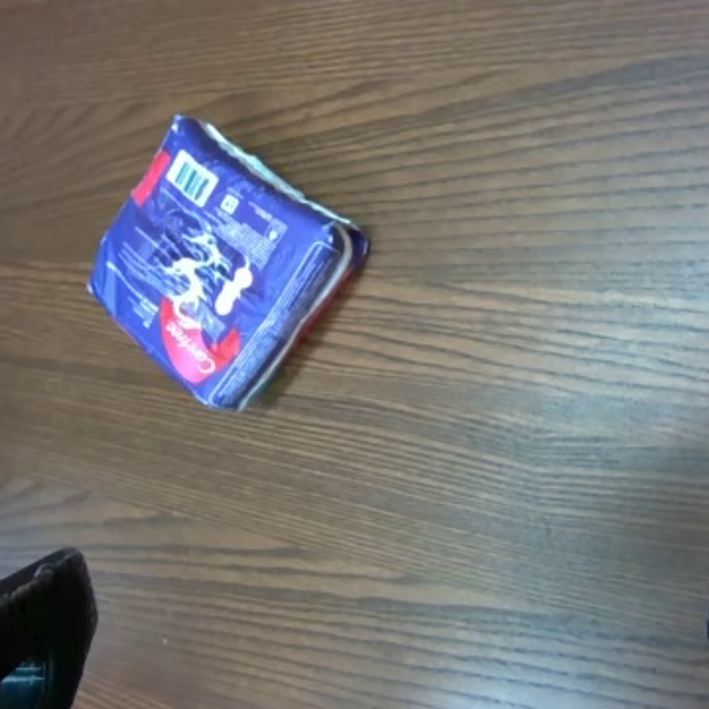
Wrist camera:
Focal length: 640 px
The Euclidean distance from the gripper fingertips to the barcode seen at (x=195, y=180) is 0.311 m.
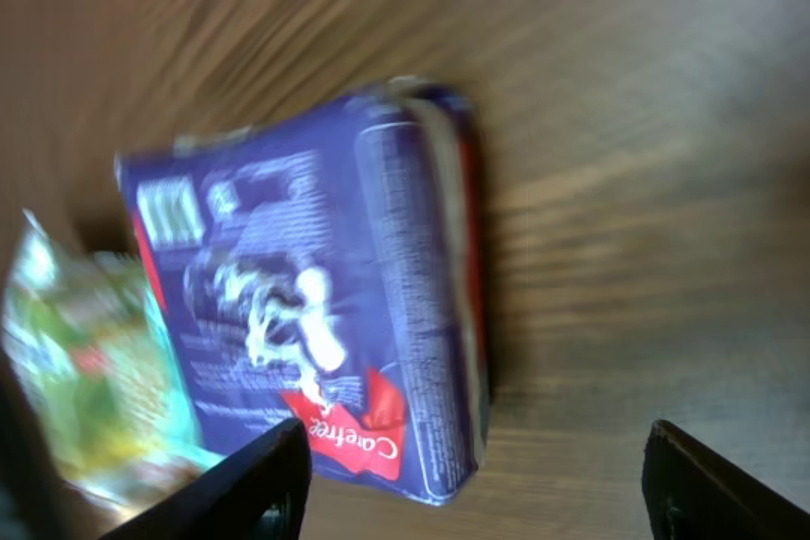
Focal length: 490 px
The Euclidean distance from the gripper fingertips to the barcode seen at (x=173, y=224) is 0.131 m.
